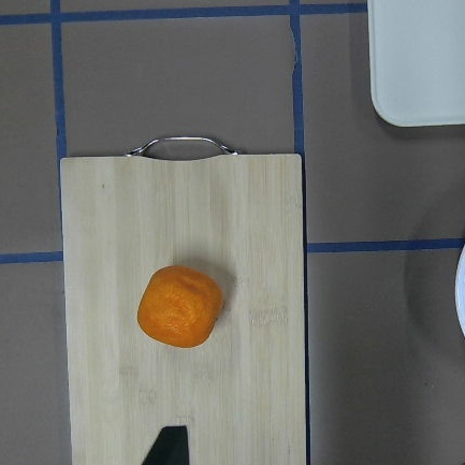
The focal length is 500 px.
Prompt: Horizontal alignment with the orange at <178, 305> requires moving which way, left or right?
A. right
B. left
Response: B. left

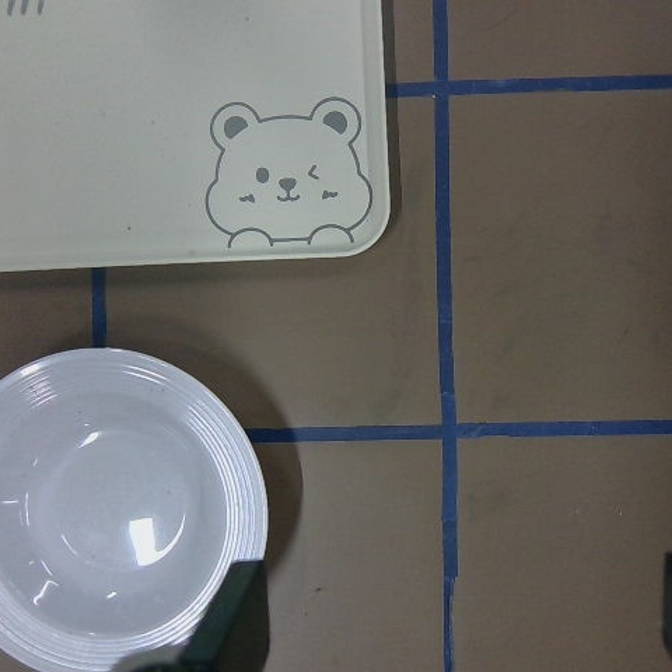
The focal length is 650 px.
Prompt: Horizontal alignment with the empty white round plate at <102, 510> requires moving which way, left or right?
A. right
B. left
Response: B. left

